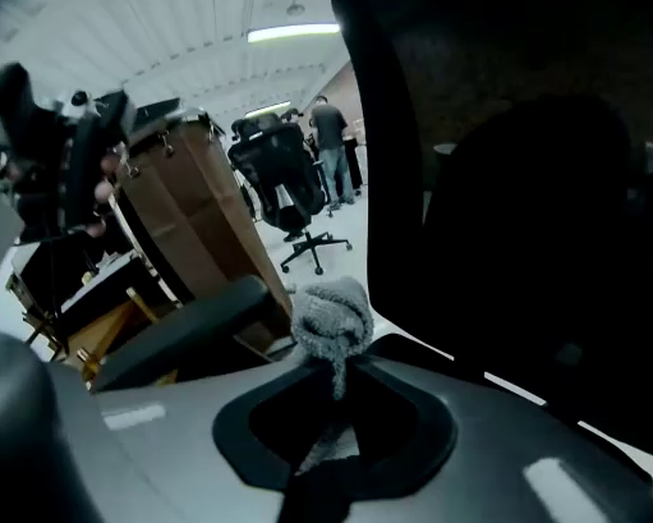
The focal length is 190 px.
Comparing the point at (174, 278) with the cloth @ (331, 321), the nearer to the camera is the cloth @ (331, 321).
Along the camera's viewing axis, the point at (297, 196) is 131 cm out.
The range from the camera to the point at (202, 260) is 56 cm.
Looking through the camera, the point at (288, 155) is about 115 cm away.
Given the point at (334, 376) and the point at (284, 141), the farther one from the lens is the point at (284, 141).
